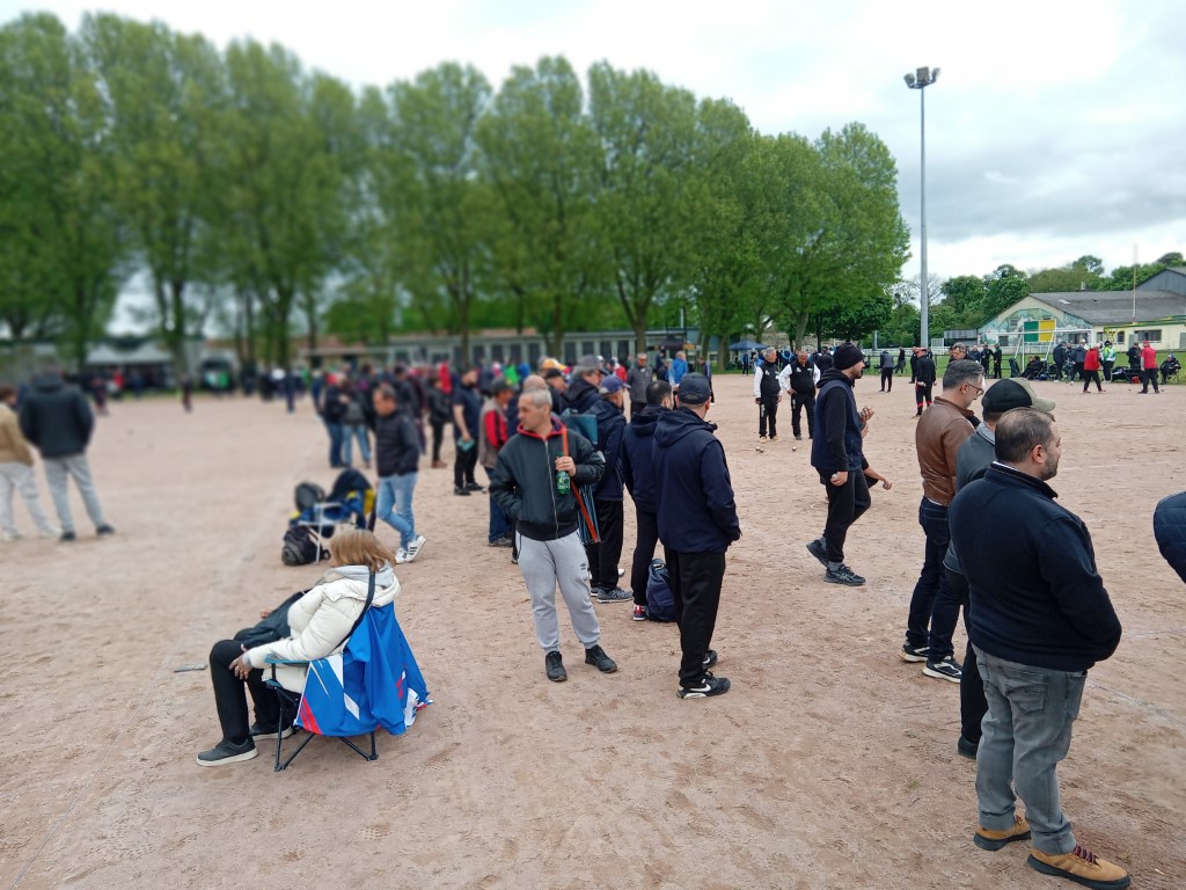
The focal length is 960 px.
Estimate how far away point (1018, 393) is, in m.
4.03
